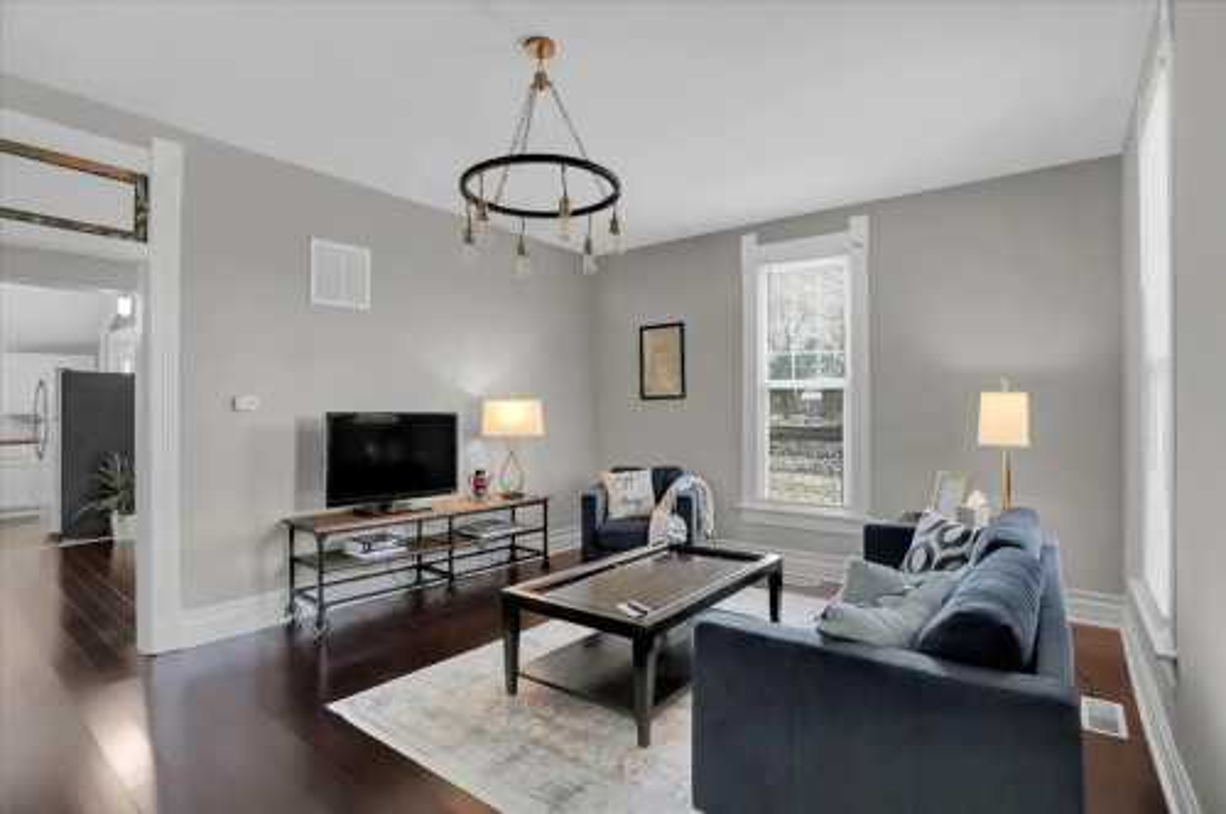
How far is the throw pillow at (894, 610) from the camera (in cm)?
162.6
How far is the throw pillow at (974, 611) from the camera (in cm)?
147.1
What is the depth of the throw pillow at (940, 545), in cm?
276.6
